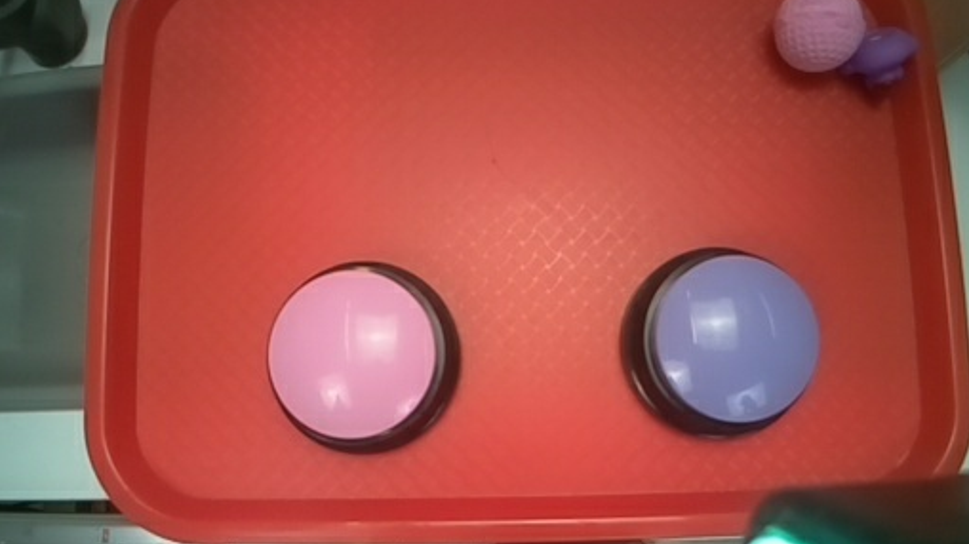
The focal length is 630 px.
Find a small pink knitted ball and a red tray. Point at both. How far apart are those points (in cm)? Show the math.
Small pink knitted ball: pixel (821, 23), depth ≈ 28.7 cm
Red tray: pixel (509, 105), depth ≈ 31.4 cm
Gap across the image ≈ 15.2 cm
Depth gap = 31.4 − 28.7 = 2.7 cm
Distance = √(gap across the image² + depth gap²) = √(15.2² + 2.7²) = 15.4 cm
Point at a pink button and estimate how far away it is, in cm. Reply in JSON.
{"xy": [356, 356], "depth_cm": 26.3}
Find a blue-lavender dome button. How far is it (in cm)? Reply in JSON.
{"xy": [731, 339], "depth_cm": 26.8}
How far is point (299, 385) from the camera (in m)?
0.264
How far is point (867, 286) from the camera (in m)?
0.309
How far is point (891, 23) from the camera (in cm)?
31.9
